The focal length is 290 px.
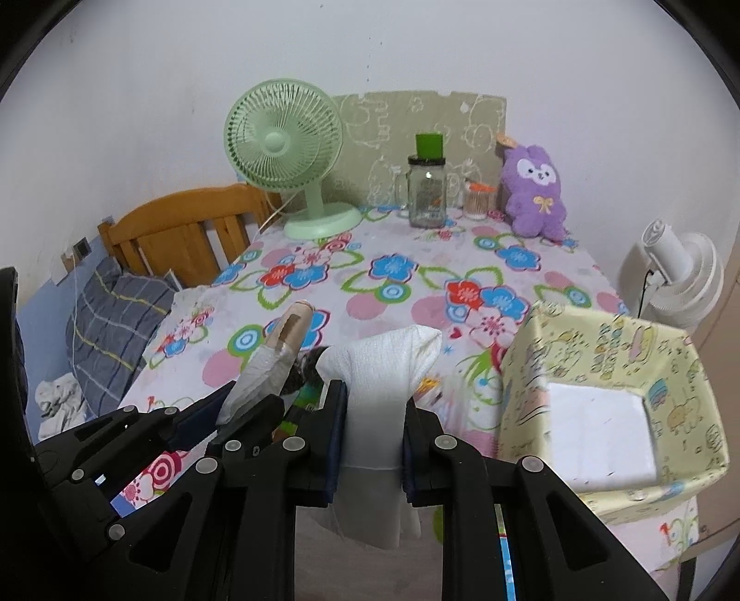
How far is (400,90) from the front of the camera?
46.2cm

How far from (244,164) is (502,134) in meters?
0.533

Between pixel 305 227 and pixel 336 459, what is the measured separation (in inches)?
20.82

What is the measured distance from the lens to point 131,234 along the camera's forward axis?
788 millimetres

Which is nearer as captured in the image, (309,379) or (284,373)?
(284,373)

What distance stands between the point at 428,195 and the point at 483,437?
42.2cm

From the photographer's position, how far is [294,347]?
0.521 feet

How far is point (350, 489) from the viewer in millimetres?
90

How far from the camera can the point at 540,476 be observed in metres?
0.057

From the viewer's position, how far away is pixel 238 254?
2.556ft

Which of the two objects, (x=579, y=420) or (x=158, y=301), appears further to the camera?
(x=158, y=301)

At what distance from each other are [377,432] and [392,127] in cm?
63.0

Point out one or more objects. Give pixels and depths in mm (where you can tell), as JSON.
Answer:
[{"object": "white floor fan", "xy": [675, 277]}, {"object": "folded white cloth", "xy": [377, 370], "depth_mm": 99}, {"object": "sock", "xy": [379, 408], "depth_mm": 93}, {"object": "yellow patterned box", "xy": [615, 393]}]

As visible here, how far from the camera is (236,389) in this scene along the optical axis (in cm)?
13.4

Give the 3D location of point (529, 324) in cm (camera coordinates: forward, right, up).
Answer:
(18.5, 11.9, -0.6)

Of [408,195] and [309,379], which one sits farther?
[408,195]

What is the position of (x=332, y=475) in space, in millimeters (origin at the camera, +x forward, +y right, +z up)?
(70, -10, -45)

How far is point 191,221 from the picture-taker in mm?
721
